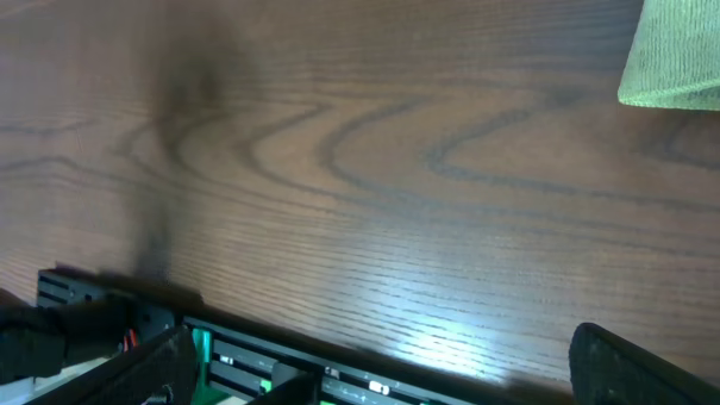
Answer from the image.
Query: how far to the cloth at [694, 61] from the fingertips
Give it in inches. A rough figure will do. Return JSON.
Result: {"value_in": 9}
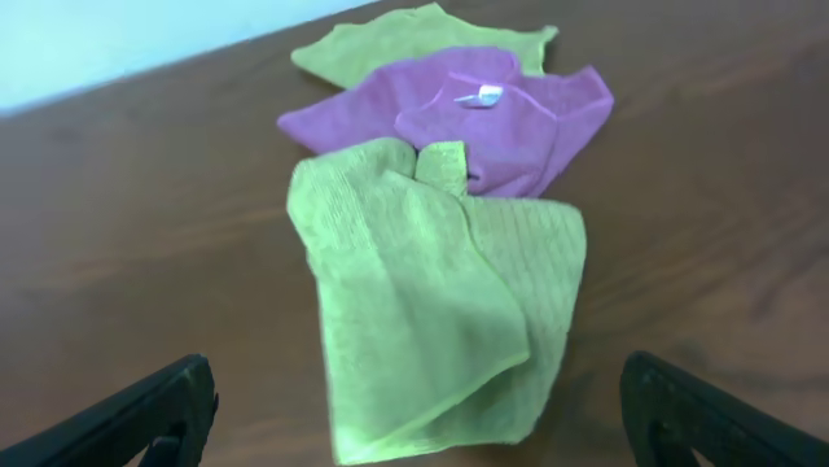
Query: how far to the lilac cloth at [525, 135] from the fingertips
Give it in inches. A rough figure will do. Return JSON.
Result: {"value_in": 10}
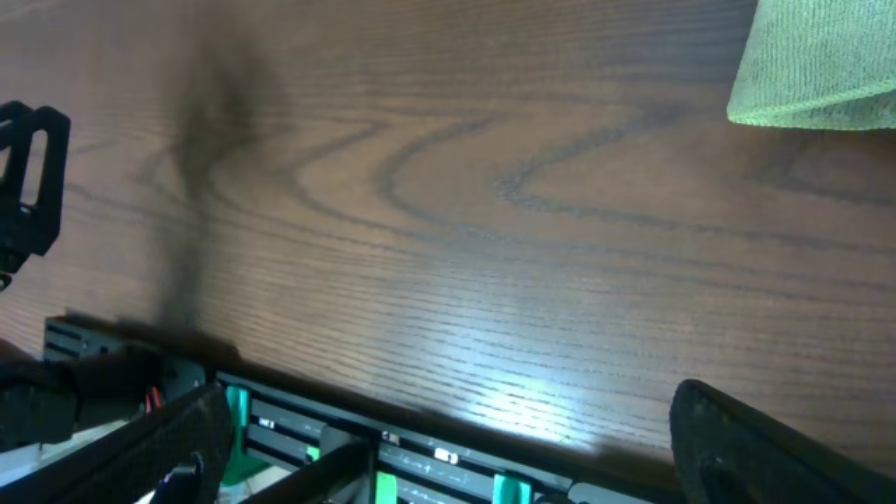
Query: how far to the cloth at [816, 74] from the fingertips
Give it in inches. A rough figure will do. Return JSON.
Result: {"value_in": 9}
